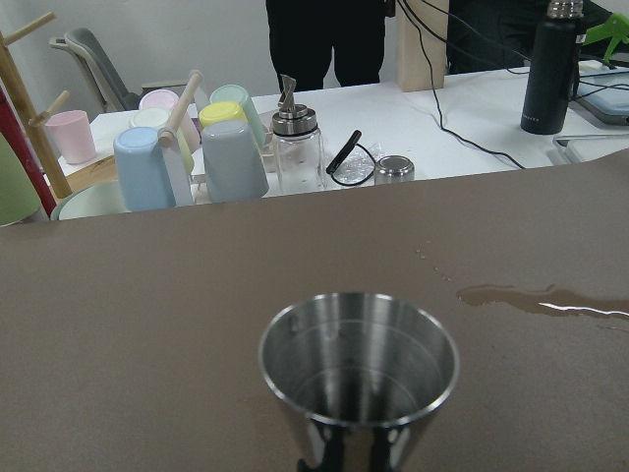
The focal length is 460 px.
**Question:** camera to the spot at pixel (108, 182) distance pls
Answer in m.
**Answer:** 0.657 m.

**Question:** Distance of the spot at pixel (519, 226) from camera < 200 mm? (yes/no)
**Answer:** No.

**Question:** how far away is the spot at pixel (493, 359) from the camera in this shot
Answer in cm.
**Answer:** 29.6 cm.

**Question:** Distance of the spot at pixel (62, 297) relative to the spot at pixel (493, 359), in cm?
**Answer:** 34.0 cm.

